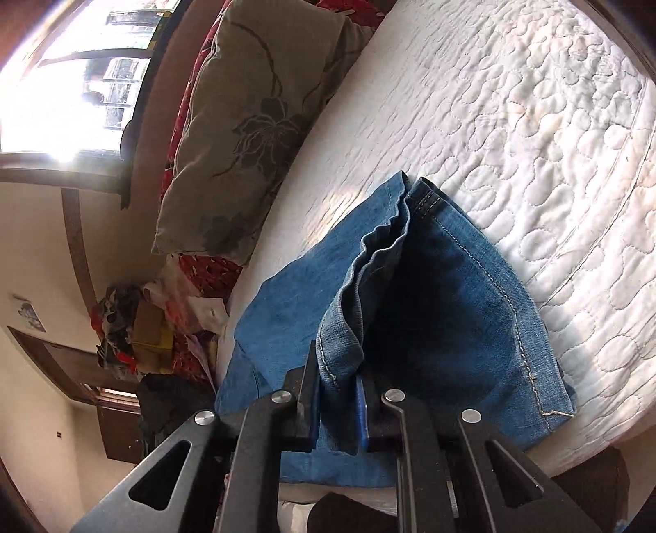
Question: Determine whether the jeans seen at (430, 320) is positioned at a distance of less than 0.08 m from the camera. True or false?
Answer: false

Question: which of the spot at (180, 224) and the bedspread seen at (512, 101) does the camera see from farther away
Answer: That's the spot at (180, 224).

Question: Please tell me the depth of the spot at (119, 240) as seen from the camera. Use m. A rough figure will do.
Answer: I'd say 0.77 m.

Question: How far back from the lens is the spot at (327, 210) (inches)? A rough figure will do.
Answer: Its depth is about 11 in.

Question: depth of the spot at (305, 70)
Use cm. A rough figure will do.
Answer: Close to 32 cm.

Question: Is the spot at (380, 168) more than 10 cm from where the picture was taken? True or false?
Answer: true

